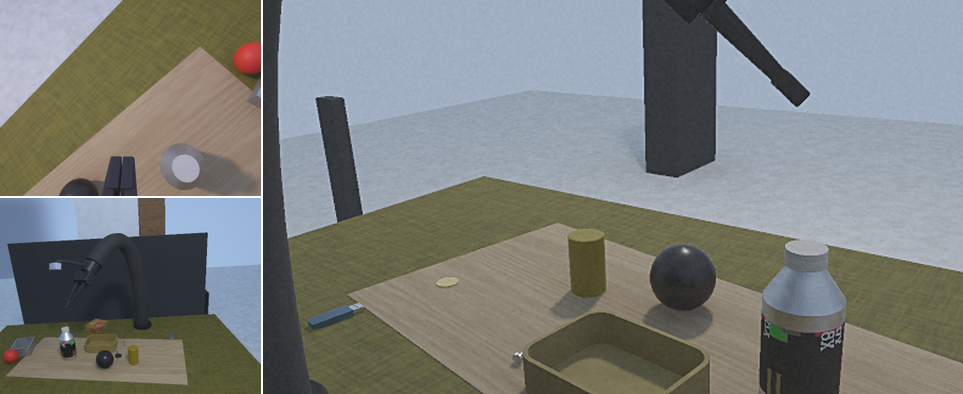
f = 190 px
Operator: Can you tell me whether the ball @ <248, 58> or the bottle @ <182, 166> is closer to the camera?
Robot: the bottle
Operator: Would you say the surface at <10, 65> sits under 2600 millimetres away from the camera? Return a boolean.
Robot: true
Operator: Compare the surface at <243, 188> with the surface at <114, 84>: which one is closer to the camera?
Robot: the surface at <243, 188>
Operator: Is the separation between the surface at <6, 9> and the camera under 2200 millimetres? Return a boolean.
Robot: true
